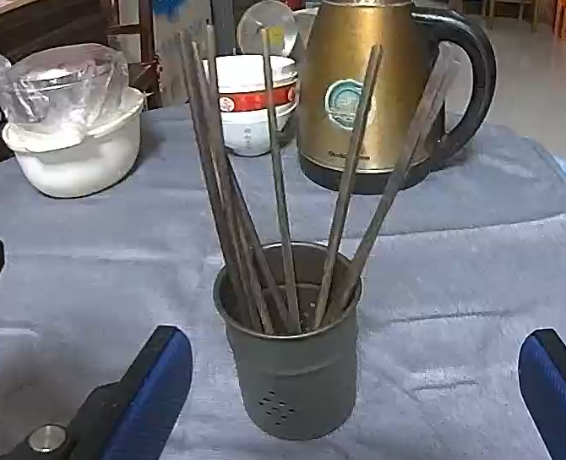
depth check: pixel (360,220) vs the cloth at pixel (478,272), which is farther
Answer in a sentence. Ranking pixel (360,220) and the cloth at pixel (478,272) by depth, the farther comes out as pixel (360,220).
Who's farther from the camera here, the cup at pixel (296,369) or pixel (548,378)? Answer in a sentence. Between the cup at pixel (296,369) and pixel (548,378), the one lying at greater depth is the cup at pixel (296,369).
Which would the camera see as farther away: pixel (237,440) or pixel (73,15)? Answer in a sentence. Given pixel (237,440) and pixel (73,15), the farther one from the lens is pixel (73,15).
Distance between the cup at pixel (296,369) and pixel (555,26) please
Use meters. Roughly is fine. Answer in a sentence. The actual distance between the cup at pixel (296,369) and pixel (555,26) is close to 4.16 m.
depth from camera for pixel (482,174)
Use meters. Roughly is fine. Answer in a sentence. Pixel (482,174) lies at roughly 0.56 m from the camera.
